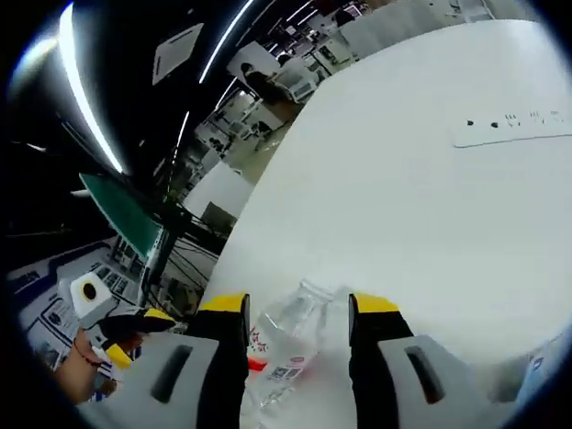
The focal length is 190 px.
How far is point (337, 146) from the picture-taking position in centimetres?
31.4

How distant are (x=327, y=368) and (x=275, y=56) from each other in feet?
18.50

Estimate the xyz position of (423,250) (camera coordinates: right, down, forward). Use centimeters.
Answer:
(11.1, 3.0, 12.7)

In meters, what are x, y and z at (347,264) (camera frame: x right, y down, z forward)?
(0.060, 0.050, 0.181)

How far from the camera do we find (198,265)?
5.285ft

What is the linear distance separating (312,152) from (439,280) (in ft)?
1.06

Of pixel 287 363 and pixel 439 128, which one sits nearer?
pixel 287 363

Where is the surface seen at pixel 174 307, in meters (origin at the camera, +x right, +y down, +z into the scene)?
(-1.149, 0.960, 1.589)

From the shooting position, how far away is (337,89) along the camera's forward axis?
0.49 meters

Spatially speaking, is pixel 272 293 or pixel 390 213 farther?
pixel 272 293

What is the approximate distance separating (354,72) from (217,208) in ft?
5.39

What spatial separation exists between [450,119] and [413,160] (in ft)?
0.27

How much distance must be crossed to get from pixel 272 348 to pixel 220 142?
5414 millimetres

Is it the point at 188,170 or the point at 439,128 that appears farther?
the point at 188,170

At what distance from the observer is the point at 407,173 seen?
17.7 centimetres

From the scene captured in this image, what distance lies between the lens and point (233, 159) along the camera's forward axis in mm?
4669

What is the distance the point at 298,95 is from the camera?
2.47 metres

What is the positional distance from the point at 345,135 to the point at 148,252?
1.538 ft

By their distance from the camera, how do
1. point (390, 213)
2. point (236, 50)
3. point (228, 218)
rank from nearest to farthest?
point (390, 213), point (228, 218), point (236, 50)

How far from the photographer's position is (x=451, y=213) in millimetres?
119

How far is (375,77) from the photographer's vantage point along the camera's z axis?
13.93 inches

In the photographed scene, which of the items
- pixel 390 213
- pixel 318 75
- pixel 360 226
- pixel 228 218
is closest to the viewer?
pixel 390 213

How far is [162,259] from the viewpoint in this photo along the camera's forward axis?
1.192 feet
